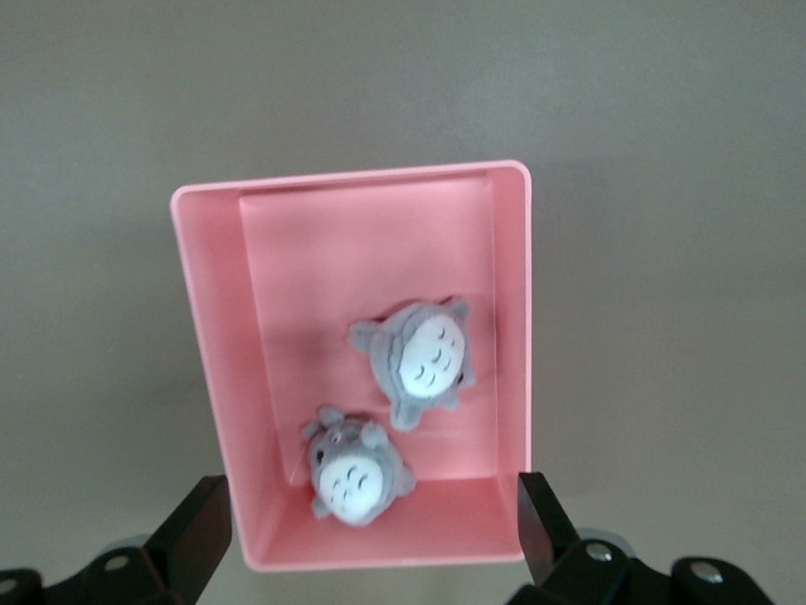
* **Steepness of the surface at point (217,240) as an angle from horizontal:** 86°
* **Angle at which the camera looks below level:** 73°
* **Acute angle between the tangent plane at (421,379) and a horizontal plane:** 12°
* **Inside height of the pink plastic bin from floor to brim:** 0.10 m
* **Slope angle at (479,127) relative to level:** 0°
